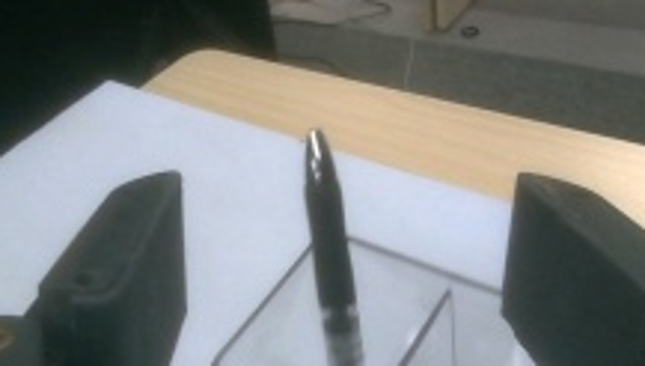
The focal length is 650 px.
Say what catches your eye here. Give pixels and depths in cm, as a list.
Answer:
- black pen (331, 251): 19.7 cm

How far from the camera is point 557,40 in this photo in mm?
1711

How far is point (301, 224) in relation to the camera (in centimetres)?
35.8

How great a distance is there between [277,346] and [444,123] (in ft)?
0.92

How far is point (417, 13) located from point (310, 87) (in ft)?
4.96

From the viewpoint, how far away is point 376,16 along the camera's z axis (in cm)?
196.3

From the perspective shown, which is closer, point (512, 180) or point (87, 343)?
point (87, 343)

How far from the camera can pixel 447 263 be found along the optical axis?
1.060ft

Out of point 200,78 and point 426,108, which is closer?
point 426,108

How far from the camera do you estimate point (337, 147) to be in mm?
439

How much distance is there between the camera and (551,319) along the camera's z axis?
0.09 metres

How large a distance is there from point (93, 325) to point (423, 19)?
1.84 metres

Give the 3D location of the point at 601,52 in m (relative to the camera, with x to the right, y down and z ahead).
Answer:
(0.694, -0.326, 1.641)

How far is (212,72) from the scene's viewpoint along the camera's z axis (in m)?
0.54

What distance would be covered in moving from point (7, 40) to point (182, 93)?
45.2 centimetres

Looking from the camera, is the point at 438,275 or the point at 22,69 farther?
the point at 22,69

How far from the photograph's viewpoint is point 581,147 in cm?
40.4

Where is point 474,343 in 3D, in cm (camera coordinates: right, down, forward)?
(4.3, 4.6, 19.0)
